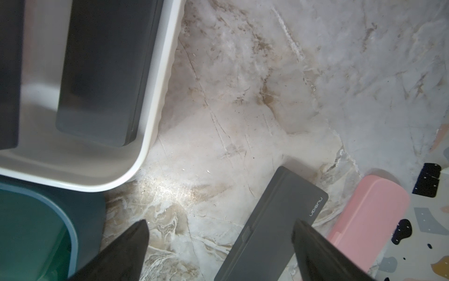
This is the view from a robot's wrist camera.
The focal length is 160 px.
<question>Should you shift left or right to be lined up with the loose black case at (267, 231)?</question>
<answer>right</answer>
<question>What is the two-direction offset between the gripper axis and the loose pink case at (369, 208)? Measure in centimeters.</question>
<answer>21.3 centimeters to the right, 9.7 centimeters down</answer>
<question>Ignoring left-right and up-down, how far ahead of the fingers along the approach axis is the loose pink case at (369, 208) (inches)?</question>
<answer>4.0 inches</answer>
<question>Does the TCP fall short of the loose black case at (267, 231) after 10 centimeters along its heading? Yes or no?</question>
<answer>no</answer>
